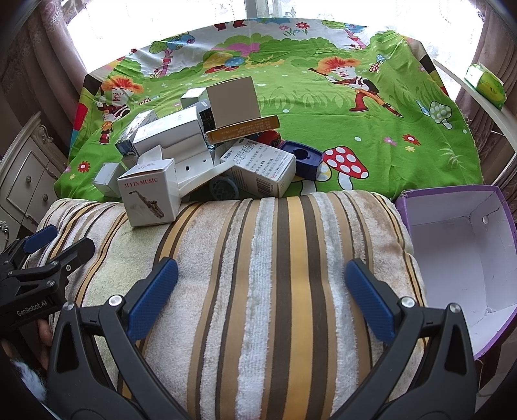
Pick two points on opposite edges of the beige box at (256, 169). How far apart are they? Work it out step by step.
Real size ~ 5.3 cm
Opposite edges: (247, 191), (266, 145)
Size in the image = sqrt((266 - 247)**2 + (191 - 145)**2) = 50 px
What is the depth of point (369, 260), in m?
0.101
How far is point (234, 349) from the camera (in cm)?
6.6
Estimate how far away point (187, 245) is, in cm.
11.3
